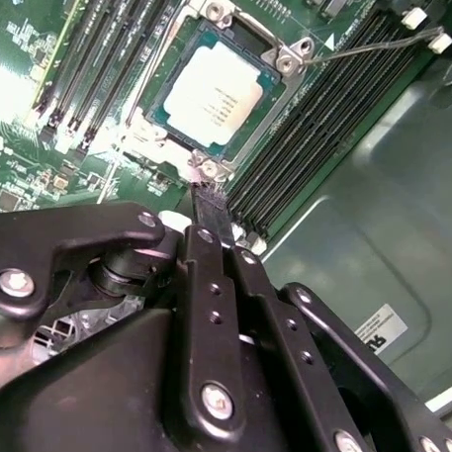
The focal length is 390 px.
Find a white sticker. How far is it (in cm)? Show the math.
Pixel: (383, 328)
Edge pixels: (371, 318), (392, 341)
Size in pixels = sqrt((392 - 371)^2 + (341 - 318)^2) = 31 px
Actual size ≈ 1.4 cm
Depth = focal length * actual size / size in pixels = 390 * 1.4 / 31 = 17.6 cm
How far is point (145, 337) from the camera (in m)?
0.08
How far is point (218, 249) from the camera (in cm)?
11.9
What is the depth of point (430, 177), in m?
0.18
